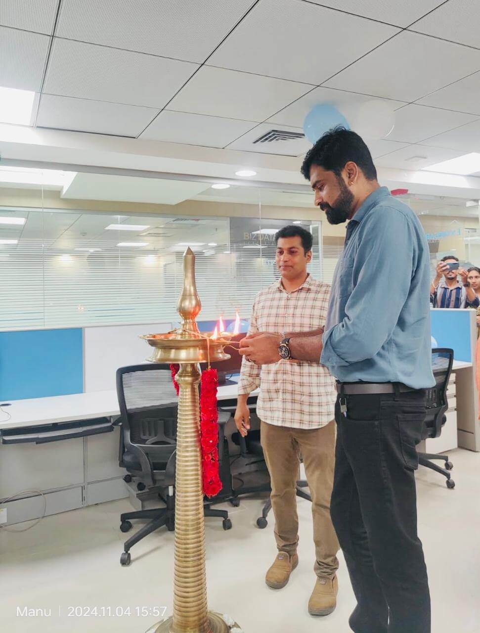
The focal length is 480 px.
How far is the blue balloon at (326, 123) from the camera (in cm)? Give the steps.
Edge pixels: (303, 133), (343, 115)
Physical size ≈ 26.1 cm
Size in the image = √((343 − 303)² + (133 − 115)²) = 44 px
Distance from the camera = focal length × physical size ÷ size in the image = 480 × 26.1 ÷ 44 = 284.7 cm
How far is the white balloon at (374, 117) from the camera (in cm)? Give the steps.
Edge pixels: (346, 117), (395, 117)
Physical size ≈ 30.0 cm
Size in the image = 395 − 346 = 49 px
Distance from the camera = focal length × physical size ÷ size in the image = 480 × 30.0 ÷ 49 = 293.9 cm
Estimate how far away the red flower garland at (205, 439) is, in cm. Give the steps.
Edge pixels: (175, 364), (209, 498)
Physical size ≈ 41.3 cm
Size in the image = √((209 − 175)² + (498 − 364)²) = 138 px
Distance from the camera = focal length × physical size ÷ size in the image = 480 × 41.3 ÷ 138 = 143.7 cm
